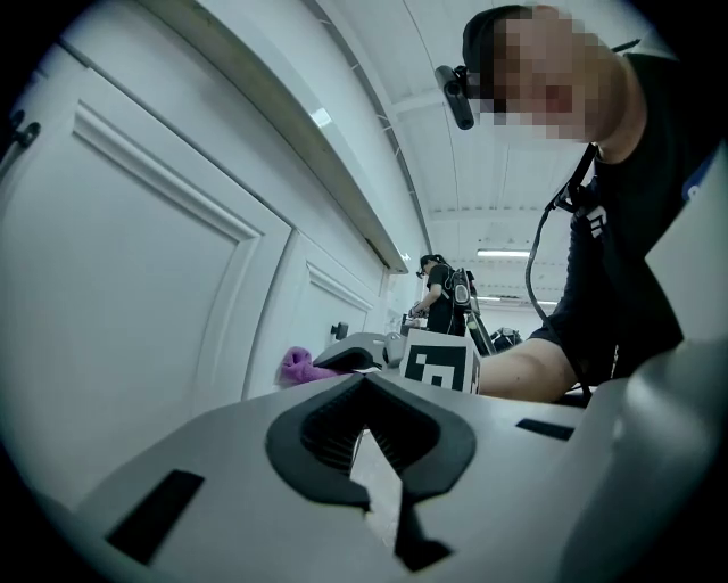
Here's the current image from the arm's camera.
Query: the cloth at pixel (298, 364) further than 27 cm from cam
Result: No.
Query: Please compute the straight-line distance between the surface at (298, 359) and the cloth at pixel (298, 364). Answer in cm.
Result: 1.1
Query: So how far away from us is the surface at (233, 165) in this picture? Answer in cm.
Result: 12.1
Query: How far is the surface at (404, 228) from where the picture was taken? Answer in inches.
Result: 86.5
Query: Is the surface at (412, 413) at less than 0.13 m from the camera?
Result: Yes.
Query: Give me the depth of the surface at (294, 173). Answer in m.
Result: 0.186
